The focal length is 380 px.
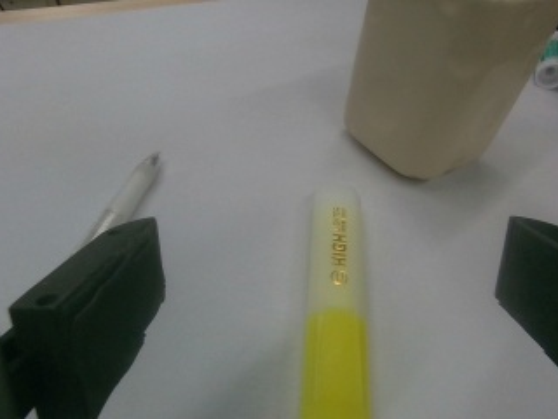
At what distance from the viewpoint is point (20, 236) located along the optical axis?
0.601 ft

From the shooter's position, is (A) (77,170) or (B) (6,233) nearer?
(B) (6,233)

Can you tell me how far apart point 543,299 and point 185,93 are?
0.877 ft

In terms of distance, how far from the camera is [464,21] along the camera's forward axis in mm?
164

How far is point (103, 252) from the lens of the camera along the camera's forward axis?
74 mm

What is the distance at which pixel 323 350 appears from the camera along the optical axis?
0.139 meters

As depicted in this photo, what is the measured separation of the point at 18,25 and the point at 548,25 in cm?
40.6

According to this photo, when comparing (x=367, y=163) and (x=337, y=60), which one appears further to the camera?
(x=337, y=60)

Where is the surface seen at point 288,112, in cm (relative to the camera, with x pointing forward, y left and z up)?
(28.2, -0.7, 7.2)

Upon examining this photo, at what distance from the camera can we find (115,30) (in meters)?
0.356

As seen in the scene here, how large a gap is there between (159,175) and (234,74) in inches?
5.41

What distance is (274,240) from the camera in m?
0.195

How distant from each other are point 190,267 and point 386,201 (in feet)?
0.386

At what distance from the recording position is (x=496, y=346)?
16.3 cm

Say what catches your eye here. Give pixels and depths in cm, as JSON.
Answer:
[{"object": "cup", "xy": [449, 79], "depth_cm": 18.2}, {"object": "pen", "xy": [128, 196], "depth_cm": 19.9}]

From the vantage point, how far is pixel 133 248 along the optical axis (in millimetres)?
77

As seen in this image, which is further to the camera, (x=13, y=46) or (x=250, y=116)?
(x=13, y=46)

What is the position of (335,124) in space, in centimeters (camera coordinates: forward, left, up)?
(27.6, -4.2, 6.2)
